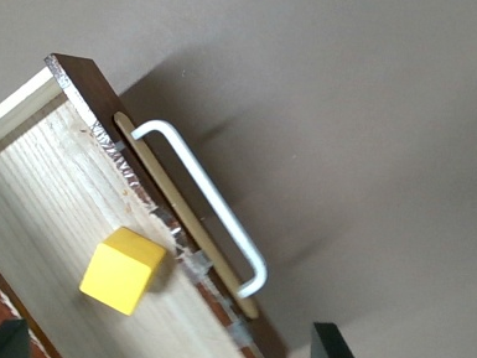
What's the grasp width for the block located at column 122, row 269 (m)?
Roughly 0.052 meters.
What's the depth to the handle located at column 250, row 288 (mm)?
Roughly 398 millimeters.
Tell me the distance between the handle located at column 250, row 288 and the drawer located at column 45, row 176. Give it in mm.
Roughly 216 millimeters.
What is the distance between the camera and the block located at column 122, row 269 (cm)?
Roughly 39.8 centimeters.
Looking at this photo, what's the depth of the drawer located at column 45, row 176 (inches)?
Roughly 17.8 inches.
